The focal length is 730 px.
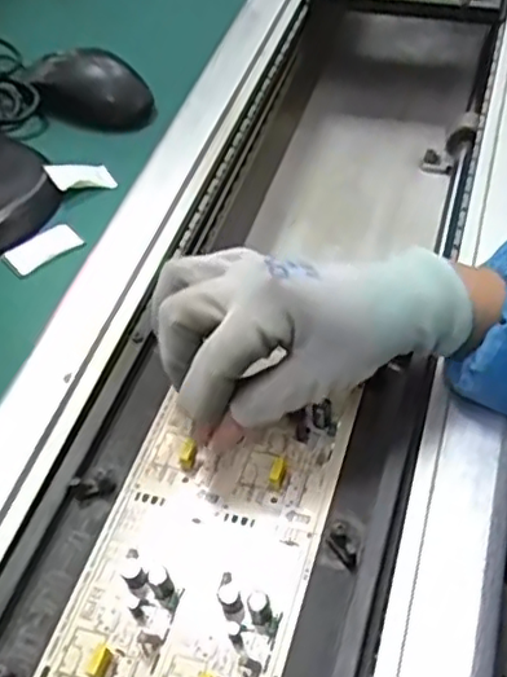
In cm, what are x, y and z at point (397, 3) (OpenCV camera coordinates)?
(13.0, -29.8, 67.5)

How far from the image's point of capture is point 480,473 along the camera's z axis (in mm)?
351

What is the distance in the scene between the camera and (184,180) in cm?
51.9

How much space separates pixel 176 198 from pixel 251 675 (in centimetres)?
31.5

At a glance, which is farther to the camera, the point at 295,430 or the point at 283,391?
the point at 295,430

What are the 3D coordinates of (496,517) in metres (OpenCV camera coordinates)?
(0.115, 0.085, 0.335)

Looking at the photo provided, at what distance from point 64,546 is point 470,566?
0.641 feet

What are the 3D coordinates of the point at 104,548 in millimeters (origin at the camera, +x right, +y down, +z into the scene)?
(-73, 102, 356)

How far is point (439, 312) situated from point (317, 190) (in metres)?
0.379

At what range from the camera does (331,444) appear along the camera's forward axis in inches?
15.04

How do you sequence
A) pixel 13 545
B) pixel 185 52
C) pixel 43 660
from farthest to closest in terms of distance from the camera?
pixel 185 52, pixel 13 545, pixel 43 660

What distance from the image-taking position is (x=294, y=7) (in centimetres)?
65.5

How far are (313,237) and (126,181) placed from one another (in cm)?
19.3

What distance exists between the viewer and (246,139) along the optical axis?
0.597 m

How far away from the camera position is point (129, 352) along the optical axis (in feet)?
1.404

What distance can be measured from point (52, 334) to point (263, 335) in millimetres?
175

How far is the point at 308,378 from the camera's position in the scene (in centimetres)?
33.6

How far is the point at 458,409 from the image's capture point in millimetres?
376

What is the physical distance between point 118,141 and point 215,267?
0.261m

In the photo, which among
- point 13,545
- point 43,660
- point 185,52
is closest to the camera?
point 43,660

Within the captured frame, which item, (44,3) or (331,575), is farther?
(44,3)

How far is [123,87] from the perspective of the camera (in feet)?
1.911
